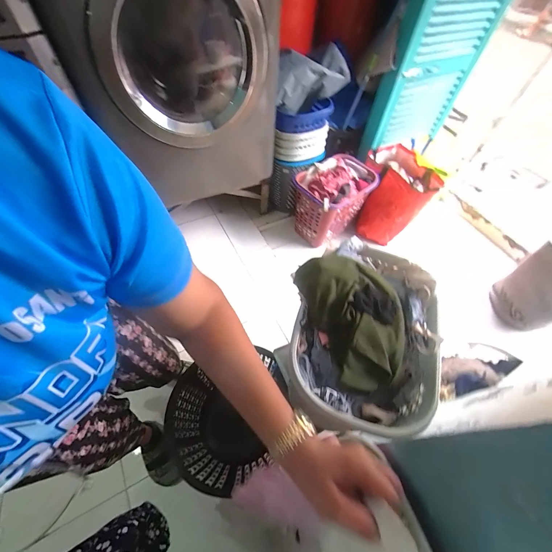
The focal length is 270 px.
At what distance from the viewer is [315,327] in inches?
23.29

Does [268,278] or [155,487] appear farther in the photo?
[268,278]

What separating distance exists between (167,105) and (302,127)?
60.5cm

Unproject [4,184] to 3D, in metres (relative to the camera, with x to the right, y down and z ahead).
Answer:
(-0.148, -0.050, 0.145)

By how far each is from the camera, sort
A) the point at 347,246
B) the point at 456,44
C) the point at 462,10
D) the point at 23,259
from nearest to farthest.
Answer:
the point at 23,259
the point at 347,246
the point at 462,10
the point at 456,44

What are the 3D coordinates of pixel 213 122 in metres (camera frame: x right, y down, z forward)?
(-0.231, -0.566, 0.978)

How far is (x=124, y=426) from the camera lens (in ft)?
2.284

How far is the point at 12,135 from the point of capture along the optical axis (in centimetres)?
14.0

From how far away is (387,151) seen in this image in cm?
165.5

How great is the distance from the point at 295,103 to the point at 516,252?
1632 millimetres

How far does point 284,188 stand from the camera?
158.0 centimetres

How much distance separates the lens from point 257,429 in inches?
12.68

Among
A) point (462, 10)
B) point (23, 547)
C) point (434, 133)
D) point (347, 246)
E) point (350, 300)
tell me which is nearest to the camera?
point (350, 300)

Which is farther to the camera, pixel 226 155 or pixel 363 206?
pixel 363 206

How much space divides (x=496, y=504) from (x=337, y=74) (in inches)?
60.20

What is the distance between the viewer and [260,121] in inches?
50.79

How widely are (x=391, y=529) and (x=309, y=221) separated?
4.598 feet

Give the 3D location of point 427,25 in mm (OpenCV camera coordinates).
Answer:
(679, -1121, 1192)

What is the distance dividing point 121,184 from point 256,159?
135.1 centimetres

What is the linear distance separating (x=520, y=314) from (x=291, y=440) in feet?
5.433

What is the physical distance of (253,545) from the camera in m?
0.877

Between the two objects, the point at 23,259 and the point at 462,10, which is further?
the point at 462,10

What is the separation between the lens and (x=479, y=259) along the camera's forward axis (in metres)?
1.703
